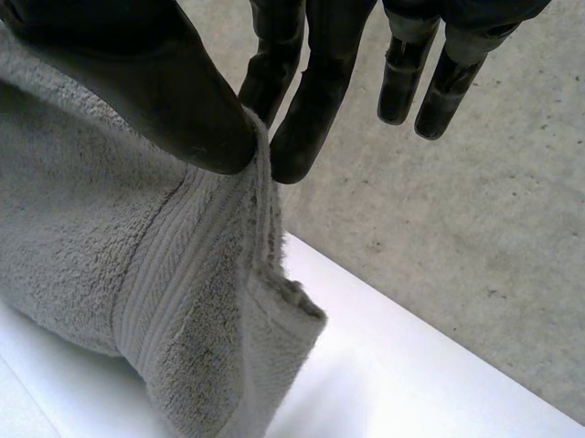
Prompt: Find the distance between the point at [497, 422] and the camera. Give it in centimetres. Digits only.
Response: 46.7

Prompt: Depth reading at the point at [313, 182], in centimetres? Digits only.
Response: 72.4

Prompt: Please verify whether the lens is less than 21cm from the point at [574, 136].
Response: nope

